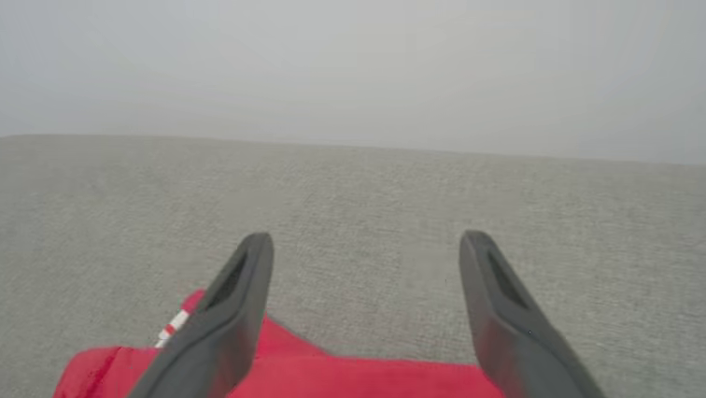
the point at (74, 270) depth estimate (metres) = 0.33
the point at (415, 273) depth estimate (metres) = 0.27
the point at (339, 378) depth estimate (metres) = 0.21
the point at (613, 188) depth estimate (metres) = 0.30
the point at (661, 345) depth estimate (metres) = 0.22
the point at (652, 349) depth estimate (metres) = 0.22
spatial distance the point at (21, 322) to the point at (415, 273) (metres) = 0.25
3D distance between the point at (339, 378) and the point at (661, 345) (metres) = 0.15
